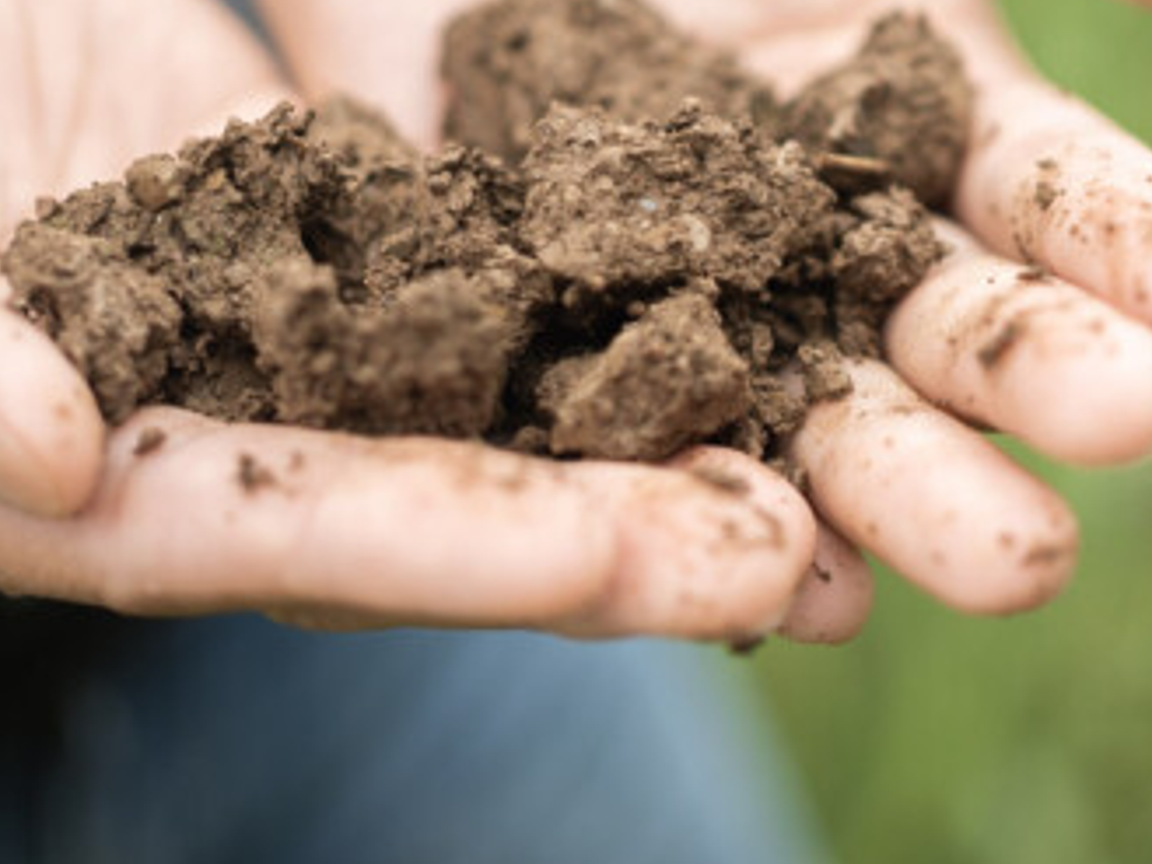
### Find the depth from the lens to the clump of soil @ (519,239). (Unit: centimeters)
33.0 cm

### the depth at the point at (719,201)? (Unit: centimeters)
33.1 cm

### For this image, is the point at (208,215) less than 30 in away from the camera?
yes

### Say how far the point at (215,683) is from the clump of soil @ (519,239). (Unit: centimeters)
10.6 cm

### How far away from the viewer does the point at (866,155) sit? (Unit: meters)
0.344 m

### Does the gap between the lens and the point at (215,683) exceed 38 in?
no

